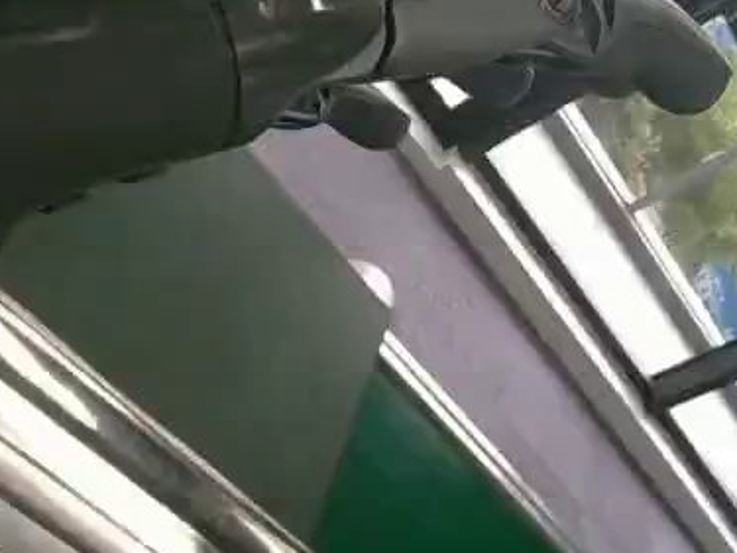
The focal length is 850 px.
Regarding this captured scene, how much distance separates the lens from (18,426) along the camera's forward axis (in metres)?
0.43

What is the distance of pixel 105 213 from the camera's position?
1.879 feet

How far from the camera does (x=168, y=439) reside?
499mm

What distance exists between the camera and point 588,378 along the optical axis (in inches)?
106.29

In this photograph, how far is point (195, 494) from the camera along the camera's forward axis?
1.624 feet

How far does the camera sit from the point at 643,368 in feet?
9.35

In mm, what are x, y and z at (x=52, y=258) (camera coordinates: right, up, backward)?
(-178, 9, -517)

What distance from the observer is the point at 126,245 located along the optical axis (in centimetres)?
57.2

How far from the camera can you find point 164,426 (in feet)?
1.68

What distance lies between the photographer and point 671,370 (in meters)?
2.82
